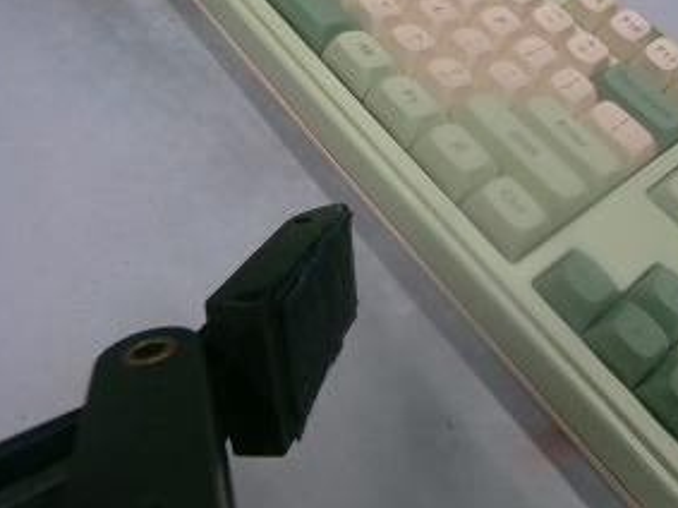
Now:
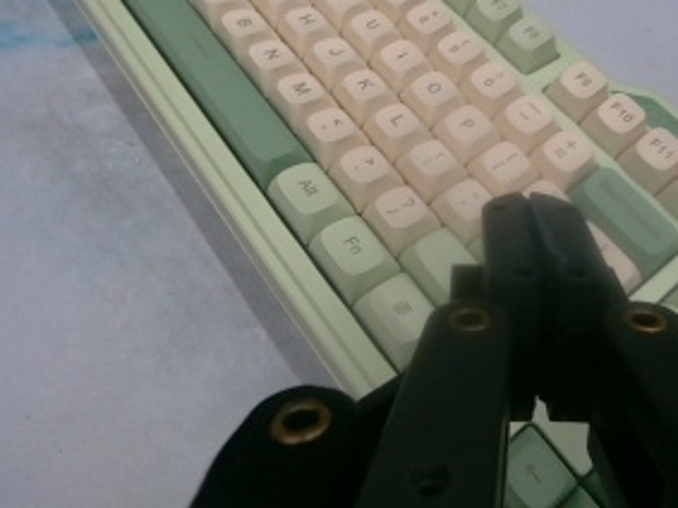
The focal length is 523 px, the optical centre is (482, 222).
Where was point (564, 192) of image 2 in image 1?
[587, 78]
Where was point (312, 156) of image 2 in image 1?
[364, 29]
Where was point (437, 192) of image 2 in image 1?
[479, 67]
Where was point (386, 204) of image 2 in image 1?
[438, 68]
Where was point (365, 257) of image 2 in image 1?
[422, 106]
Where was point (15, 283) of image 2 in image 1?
[68, 120]
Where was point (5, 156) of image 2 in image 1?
[47, 15]
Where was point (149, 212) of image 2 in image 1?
[196, 76]
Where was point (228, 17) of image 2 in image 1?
out of view
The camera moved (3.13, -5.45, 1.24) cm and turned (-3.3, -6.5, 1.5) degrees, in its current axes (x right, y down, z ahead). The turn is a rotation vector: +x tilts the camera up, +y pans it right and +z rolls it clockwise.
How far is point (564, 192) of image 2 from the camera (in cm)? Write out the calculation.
Same point in image 1: (587, 78)
Lens distortion: small
Corrected for the turn = (587, 78) rotated by (3.3, 6.5, -1.5) degrees = (649, 36)
Parallax in y = 36 - 192 = -156 px
Pixels from centre = 36 - 222 = -186 px
Depth = (focal length * move down - pixels from centre * move ahead) / parallax = (523 * (-5.45) - (-186) * 1.24) / (-156) = (-2850.35 - (-230.64)) / (-156) = -2619.71 / (-156) = 16.8 cm
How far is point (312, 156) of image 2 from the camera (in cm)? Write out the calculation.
Same point in image 1: (364, 29)
Lens distortion: small
Corrected for the turn = (364, 29) rotated by (3.3, 6.5, -1.5) degrees = (418, 1)
Parallax in y = 1 - 156 = -155 px
Pixels from centre = 1 - 222 = -221 px
Depth = (focal length * move down - pixels from centre * move ahead) / parallax = (523 * (-5.45) - (-221) * 1.24) / (-155) = (-2850.35 - (-274.04)) / (-155) = -2576.31 / (-155) = 16.6 cm
